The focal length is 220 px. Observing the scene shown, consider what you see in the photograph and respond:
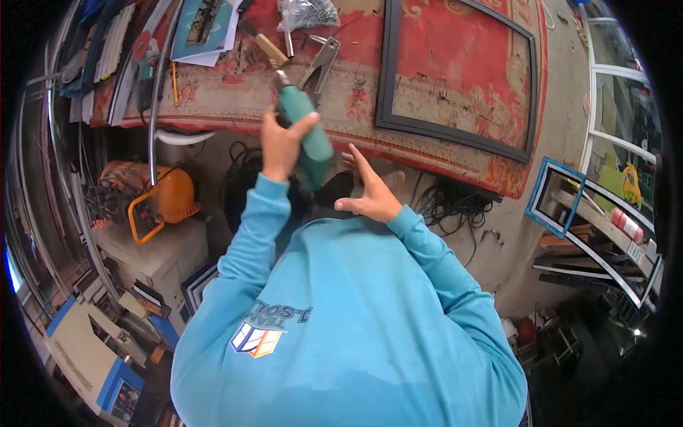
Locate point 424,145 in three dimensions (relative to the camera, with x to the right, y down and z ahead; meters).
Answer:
(0.230, -0.158, 0.537)

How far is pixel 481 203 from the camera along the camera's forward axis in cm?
134.9

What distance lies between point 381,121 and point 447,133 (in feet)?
0.627

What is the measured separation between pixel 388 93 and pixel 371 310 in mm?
475

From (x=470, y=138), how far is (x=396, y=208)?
355mm

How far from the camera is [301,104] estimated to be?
35.6cm

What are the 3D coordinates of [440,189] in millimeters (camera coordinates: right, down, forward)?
(694, -106, 1356)

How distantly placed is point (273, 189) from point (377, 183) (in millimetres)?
191

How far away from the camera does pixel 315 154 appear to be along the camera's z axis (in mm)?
358

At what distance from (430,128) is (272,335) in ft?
1.864

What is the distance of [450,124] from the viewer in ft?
1.677

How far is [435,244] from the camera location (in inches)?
15.09

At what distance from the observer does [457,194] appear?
4.370ft

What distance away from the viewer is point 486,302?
0.295 meters

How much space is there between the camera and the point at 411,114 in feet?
1.660

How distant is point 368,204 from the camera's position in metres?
0.398

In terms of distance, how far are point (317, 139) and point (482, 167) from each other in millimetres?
510

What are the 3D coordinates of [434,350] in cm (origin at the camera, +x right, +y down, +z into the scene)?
(10.5, 16.0, 18.3)
